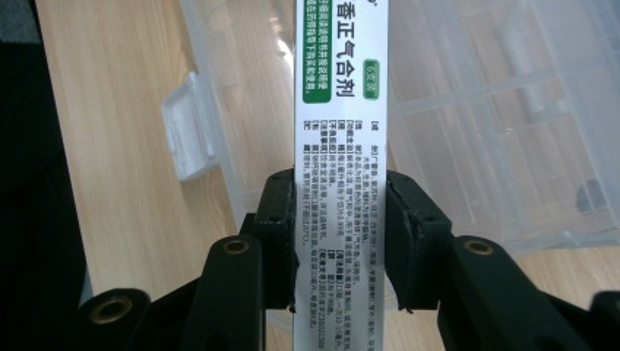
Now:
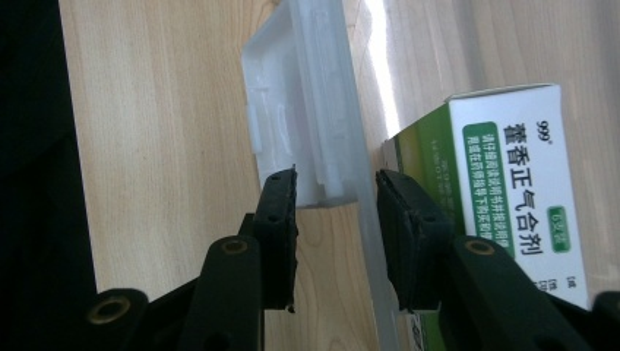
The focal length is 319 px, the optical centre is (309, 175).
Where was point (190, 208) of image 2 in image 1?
[147, 196]
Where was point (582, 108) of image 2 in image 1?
hidden
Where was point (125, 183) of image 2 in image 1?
[102, 185]
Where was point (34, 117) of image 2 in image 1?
[21, 154]
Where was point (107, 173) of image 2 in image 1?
[89, 180]
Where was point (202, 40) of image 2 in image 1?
[148, 97]
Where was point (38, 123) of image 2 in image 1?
[24, 158]
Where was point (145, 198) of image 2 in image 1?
[116, 193]
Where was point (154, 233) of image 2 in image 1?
[123, 214]
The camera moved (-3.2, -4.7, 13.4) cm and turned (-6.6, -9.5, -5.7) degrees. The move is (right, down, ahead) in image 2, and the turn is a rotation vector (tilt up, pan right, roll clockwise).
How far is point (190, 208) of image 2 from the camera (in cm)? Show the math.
Same point in image 1: (147, 196)
Lens distortion: small
Without the rotation = (147, 196) rotated by (6.6, 9.5, 5.7) degrees = (209, 146)
Disparity in y = 146 - 208 = -62 px
Pixels from centre = 146 - 175 = -29 px
Depth = (focal length * move down - pixels from centre * move ahead) / disparity = (319 * (-4.7) - (-29) * 13.4) / (-62) = (-1499.3 - (-388.6)) / (-62) = -1110.7 / (-62) = 17.9 cm
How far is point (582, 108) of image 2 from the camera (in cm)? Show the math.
Same point in image 1: hidden, so can't triangulate
Depth by eye ≈ 17.0 cm
